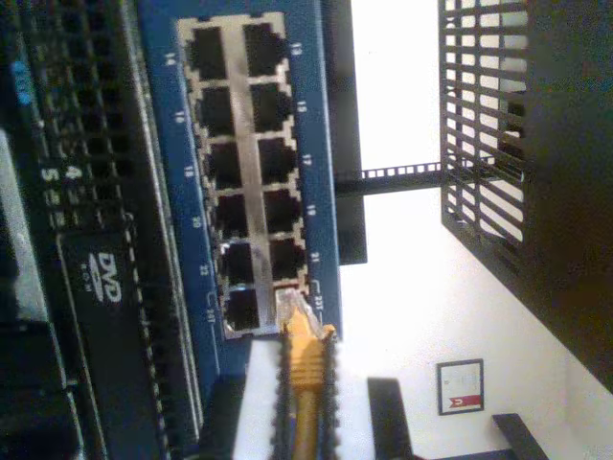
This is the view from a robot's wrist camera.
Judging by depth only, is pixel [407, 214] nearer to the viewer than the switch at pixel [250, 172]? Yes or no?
No.

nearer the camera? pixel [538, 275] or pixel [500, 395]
Pixel [538, 275] is the nearer one.

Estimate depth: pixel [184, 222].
Roughly 6.1in.

